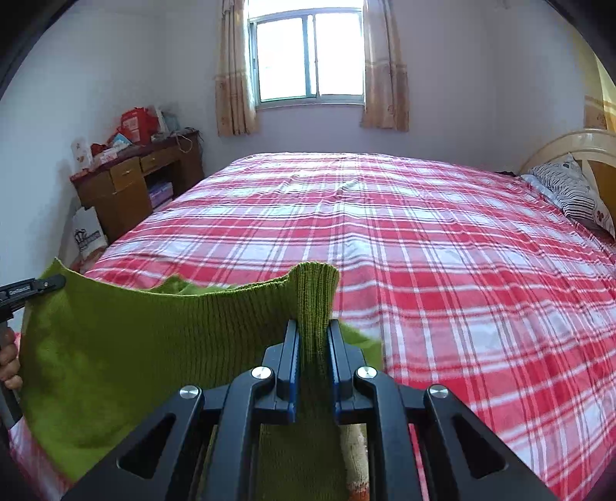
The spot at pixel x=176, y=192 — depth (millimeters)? 1885 mm.
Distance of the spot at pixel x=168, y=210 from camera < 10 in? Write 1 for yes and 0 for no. 0
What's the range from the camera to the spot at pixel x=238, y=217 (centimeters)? 50.3 cm.
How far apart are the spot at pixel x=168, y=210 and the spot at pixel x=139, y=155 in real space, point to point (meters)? 1.251 m.
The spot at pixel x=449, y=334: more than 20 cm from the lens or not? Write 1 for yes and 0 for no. 1
